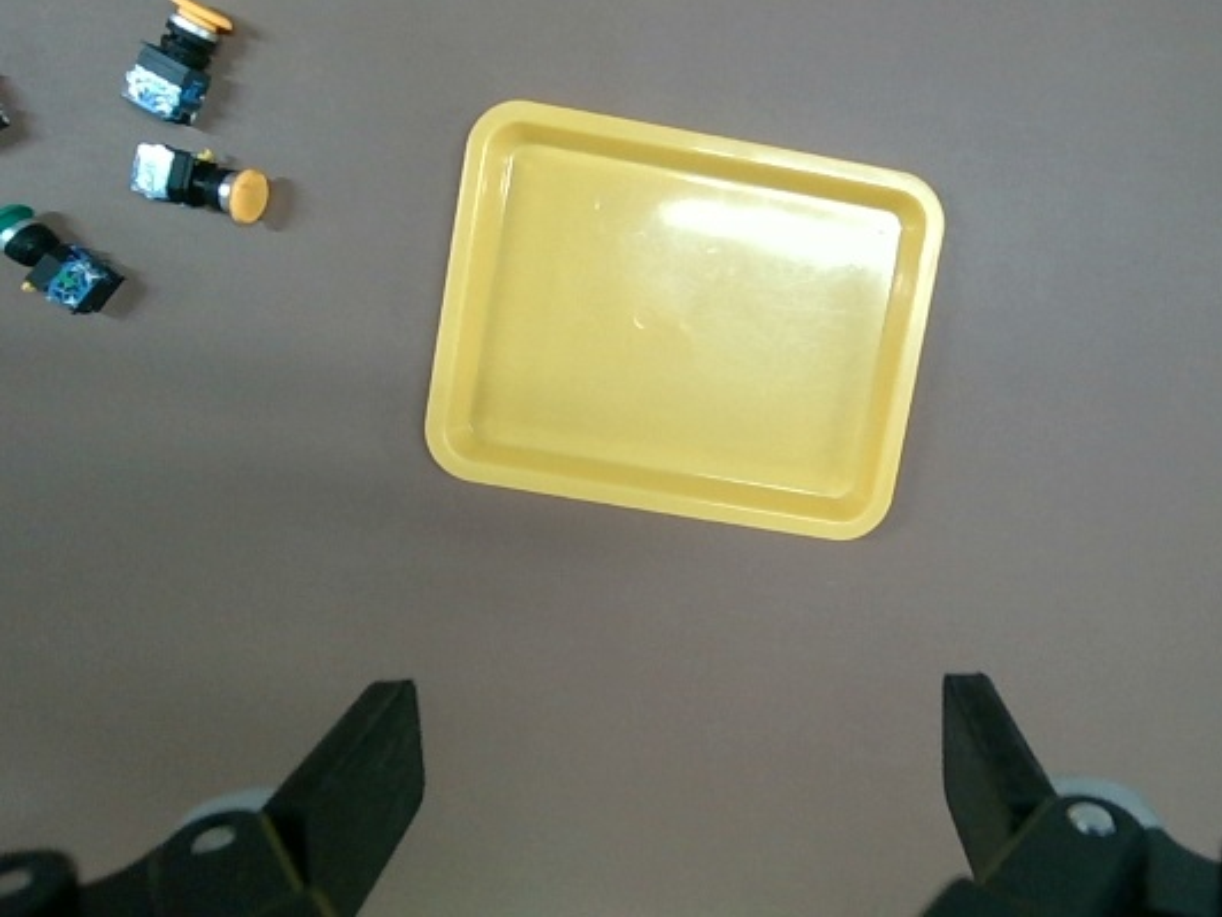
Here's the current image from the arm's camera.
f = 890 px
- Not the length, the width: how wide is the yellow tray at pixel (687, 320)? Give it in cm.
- It's about 33.1 centimetres across.
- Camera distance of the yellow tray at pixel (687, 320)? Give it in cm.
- 64.3 centimetres.
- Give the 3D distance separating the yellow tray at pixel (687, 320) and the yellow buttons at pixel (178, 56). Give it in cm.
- Somewhere around 38.4 centimetres.
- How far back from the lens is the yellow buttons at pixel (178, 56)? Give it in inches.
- Somewhere near 23.2 inches.
